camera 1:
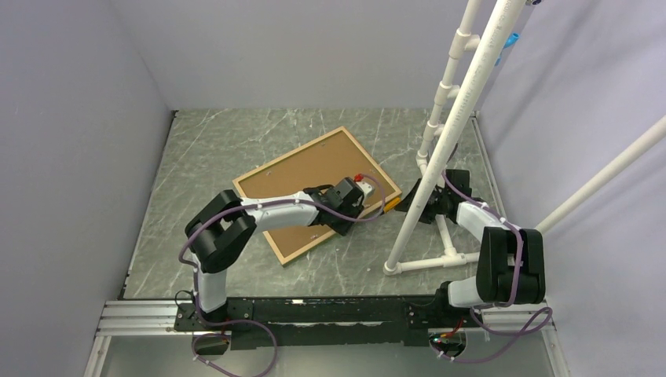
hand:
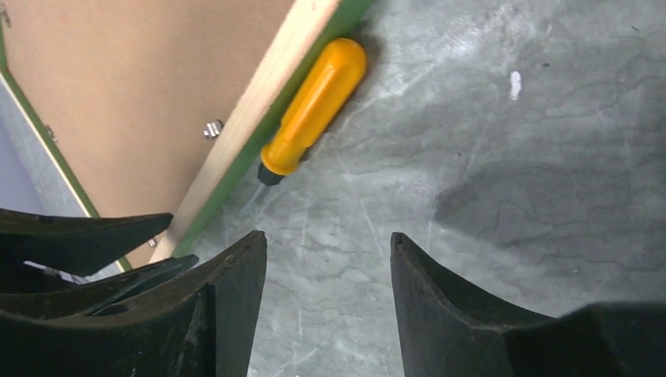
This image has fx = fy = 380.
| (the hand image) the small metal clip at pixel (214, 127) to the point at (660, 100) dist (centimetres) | 19.1 |
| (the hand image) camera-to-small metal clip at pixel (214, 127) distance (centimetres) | 21.3 |
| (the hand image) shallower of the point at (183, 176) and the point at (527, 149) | point at (527, 149) |
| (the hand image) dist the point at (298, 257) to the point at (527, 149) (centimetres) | 14.7 |
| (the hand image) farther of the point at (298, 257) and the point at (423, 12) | point at (298, 257) |
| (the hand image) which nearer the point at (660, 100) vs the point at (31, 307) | point at (660, 100) |
